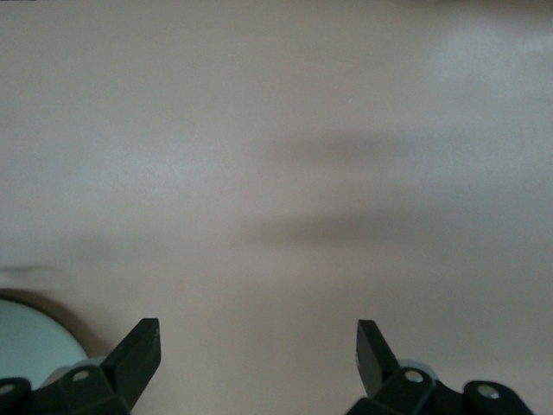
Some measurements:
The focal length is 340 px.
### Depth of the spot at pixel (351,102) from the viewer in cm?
37.4 cm

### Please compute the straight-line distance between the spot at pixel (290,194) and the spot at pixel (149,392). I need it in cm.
30.7 cm

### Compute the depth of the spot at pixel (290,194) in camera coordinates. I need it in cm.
38.8 cm

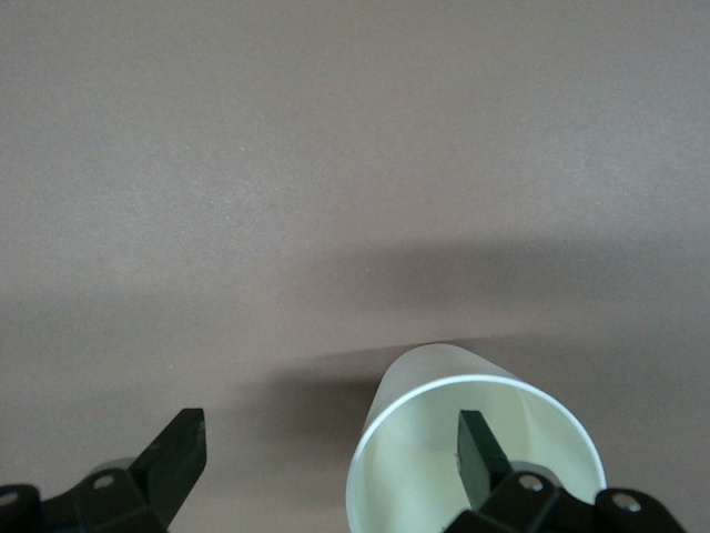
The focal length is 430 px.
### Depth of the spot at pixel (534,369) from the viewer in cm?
20.9 cm

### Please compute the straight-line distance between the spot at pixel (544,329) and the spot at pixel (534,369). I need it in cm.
2.0 cm

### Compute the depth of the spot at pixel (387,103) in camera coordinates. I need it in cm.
20.0 cm

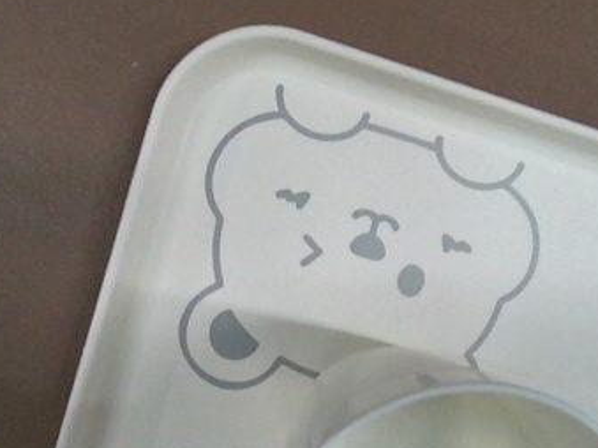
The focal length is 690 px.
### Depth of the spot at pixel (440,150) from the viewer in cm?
20.4 cm

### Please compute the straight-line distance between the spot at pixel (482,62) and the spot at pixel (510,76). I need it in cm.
1.0 cm

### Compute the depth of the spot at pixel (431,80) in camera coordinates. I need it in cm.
19.7 cm

